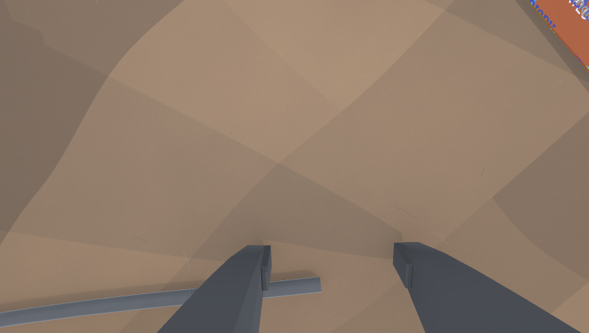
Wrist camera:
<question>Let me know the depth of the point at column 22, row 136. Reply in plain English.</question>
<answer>In this image, the depth of the point at column 22, row 136 is roughly 4.1 in.</answer>
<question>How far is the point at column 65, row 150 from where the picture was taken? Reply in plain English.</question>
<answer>Looking through the camera, the point at column 65, row 150 is about 4.1 in away.</answer>
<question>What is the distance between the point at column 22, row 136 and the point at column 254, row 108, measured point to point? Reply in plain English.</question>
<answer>The 3D distance between the point at column 22, row 136 and the point at column 254, row 108 comes to 2.9 in.</answer>
